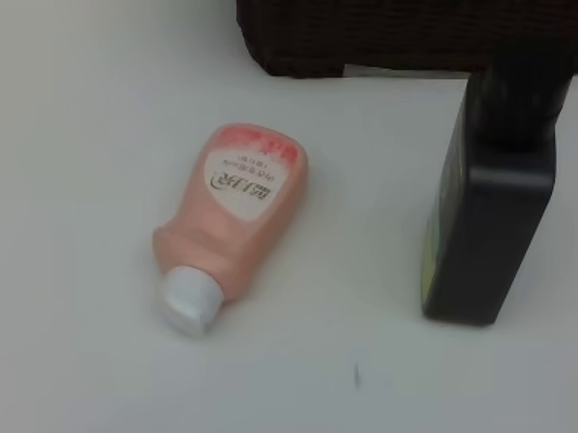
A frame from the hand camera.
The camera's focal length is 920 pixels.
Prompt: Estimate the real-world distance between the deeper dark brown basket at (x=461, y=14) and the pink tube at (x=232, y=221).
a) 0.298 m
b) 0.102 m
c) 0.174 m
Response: c

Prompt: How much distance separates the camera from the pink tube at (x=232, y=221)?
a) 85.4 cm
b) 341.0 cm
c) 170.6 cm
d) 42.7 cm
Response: d

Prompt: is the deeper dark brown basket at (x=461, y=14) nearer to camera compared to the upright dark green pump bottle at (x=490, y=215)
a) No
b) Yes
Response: a

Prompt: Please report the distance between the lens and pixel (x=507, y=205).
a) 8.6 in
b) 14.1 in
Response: b

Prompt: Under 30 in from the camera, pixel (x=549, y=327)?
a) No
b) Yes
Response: b

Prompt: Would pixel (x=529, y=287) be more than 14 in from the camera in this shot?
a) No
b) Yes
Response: b

